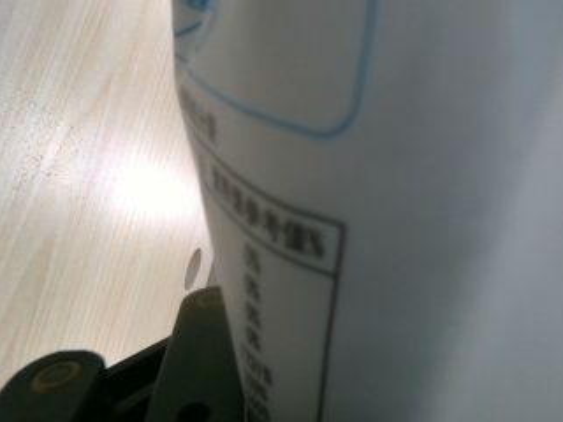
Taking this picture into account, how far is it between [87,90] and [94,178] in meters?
0.049

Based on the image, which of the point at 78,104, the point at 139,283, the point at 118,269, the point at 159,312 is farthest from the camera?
the point at 159,312

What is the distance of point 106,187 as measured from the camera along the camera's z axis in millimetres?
237

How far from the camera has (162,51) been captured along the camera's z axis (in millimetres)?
265

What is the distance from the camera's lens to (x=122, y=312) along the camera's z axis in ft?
0.990

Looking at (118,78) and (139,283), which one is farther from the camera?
(139,283)

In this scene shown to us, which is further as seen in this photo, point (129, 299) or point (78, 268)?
point (129, 299)

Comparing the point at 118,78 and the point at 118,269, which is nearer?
the point at 118,78

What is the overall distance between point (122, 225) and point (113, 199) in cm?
2.8

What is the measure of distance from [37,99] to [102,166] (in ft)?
0.209

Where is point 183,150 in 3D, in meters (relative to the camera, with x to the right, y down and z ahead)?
(-0.085, -0.054, 0.346)

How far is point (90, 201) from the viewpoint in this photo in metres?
0.224

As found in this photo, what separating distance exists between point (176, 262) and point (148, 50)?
0.736 feet

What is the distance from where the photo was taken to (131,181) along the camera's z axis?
26.5cm

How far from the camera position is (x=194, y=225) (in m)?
0.435

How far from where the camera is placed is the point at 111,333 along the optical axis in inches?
11.52

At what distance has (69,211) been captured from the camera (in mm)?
207

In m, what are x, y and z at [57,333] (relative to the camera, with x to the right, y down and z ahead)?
(-0.124, 0.068, 0.223)

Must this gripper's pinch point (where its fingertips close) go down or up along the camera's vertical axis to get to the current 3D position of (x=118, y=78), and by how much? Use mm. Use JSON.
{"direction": "up", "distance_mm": 81}

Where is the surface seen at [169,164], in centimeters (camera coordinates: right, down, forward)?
(-9.1, -3.8, 32.3)

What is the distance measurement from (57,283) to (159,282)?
0.516 feet

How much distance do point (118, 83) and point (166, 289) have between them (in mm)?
229

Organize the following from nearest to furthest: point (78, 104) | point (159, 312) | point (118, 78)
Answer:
1. point (78, 104)
2. point (118, 78)
3. point (159, 312)

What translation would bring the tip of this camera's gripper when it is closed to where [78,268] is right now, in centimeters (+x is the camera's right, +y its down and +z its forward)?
(-13.4, 2.6, 11.7)

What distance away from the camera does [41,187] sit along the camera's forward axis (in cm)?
18.2

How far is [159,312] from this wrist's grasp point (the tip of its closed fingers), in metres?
0.322
